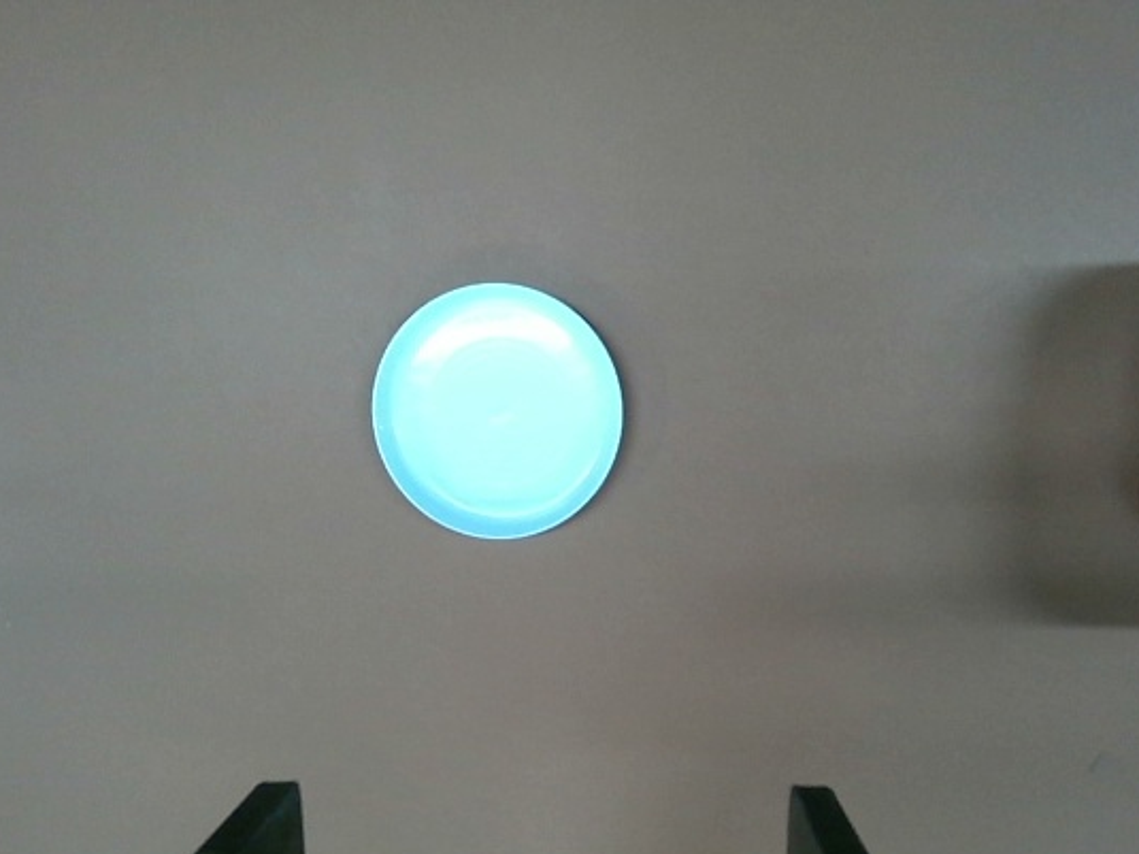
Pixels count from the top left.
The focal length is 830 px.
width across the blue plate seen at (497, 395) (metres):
0.186
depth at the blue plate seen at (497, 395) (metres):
0.614
